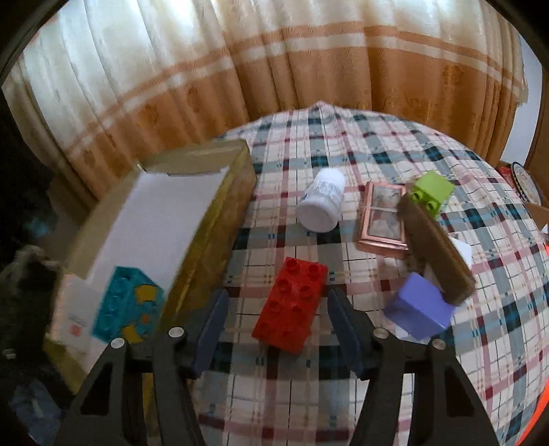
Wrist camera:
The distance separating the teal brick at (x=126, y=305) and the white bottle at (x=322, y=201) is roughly 164 mm.
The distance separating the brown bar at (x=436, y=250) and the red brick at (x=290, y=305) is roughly 100 mm.
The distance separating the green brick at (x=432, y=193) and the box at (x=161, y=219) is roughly 282 mm.
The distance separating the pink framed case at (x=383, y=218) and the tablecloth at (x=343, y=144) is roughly 140 mm.
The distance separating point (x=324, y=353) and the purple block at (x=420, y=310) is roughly 68 mm.
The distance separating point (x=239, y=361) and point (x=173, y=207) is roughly 187 mm.
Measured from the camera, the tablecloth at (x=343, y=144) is 249 mm away.
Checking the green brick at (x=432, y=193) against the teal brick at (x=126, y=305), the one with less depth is the teal brick.
